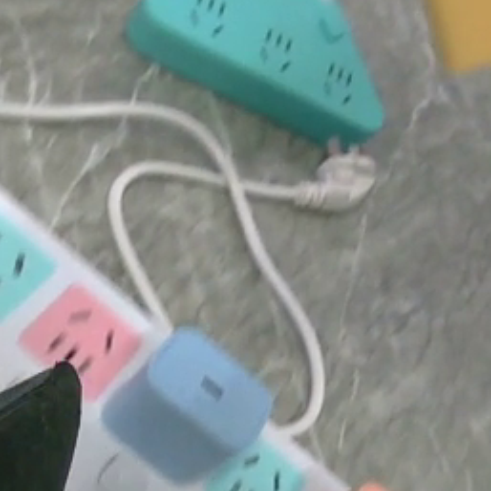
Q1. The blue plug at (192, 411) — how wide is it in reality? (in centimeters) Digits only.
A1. 4.0

